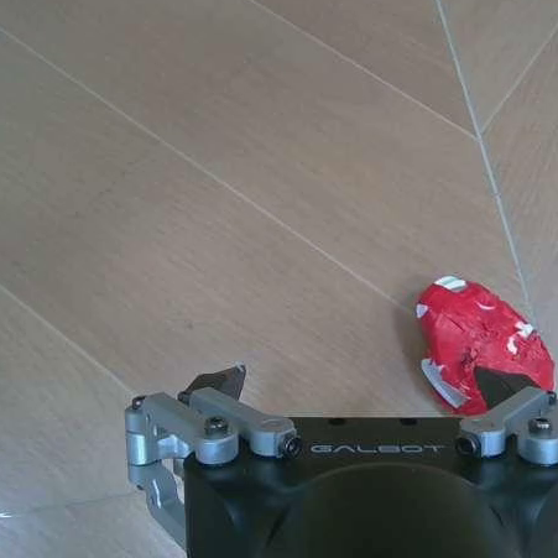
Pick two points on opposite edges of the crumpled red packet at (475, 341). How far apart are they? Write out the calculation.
Real span: about 6.5 cm
Edge pixels: (425, 357), (530, 324)
Span in the image = sqrt((530 - 425)^2 + (357 - 324)^2) = 110 px
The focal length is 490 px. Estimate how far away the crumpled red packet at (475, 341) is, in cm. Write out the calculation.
Distance = focal length * real span / span in the image = 490 * 6.5 / 110 = 29.0 cm
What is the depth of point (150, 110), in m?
0.35
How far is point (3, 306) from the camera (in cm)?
30.2
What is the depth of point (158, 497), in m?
0.15
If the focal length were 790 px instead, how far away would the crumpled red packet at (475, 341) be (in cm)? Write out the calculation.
Distance = focal length * real span / span in the image = 790 * 6.5 / 110 = 46.7 cm
